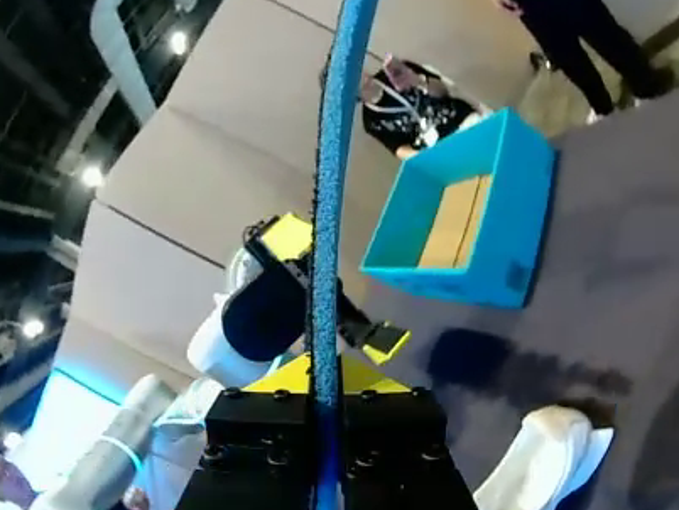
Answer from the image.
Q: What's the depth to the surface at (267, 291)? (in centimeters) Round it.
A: Estimated at 30 centimeters.
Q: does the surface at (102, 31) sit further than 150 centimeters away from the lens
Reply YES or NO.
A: YES
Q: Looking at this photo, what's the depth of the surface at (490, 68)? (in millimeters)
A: Somewhere near 1862 millimeters.
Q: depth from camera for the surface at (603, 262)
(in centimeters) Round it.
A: Looks like 39 centimeters.
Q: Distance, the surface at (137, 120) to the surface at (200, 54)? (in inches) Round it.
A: Around 170 inches, point to point.
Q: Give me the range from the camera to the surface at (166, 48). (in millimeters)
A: Close to 4751 millimeters.
